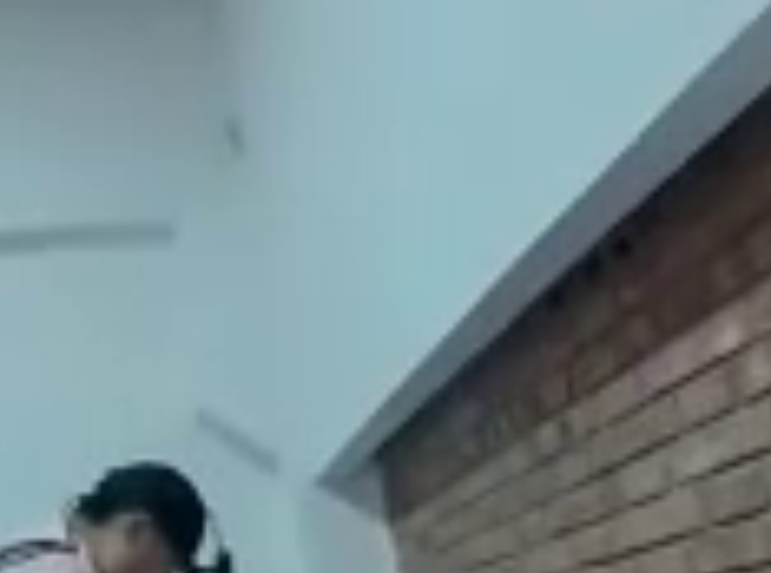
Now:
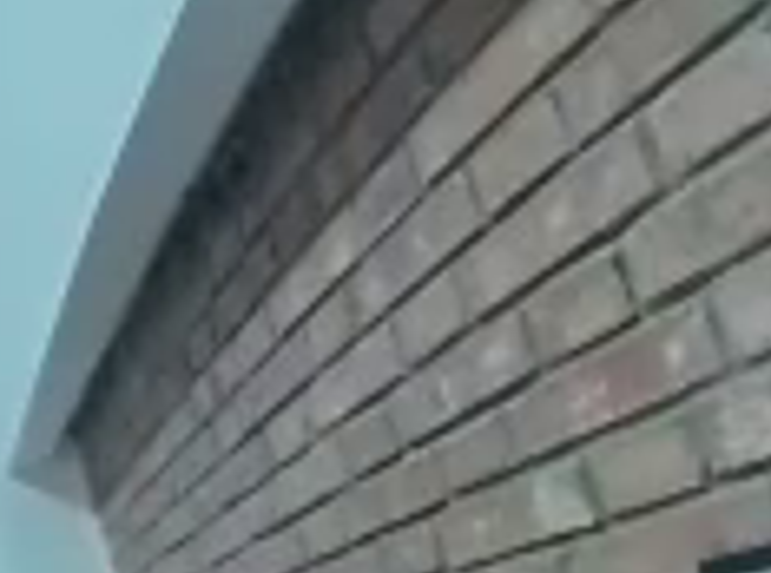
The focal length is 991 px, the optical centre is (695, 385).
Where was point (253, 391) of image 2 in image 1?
[608, 440]
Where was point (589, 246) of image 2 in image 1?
out of view
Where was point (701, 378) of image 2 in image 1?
out of view
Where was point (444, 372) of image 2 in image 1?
out of view
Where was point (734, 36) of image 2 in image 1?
out of view
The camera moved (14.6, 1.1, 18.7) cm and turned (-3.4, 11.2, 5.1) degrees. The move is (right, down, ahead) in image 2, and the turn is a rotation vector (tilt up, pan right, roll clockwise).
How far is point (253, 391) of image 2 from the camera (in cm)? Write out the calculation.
Same point in image 1: (608, 440)
Lens distortion: too large to triangulate
Depth ≈ 109.9 cm
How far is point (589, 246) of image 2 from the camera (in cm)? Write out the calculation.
Same point in image 1: out of view, so can't triangulate
Depth ≈ 64.7 cm
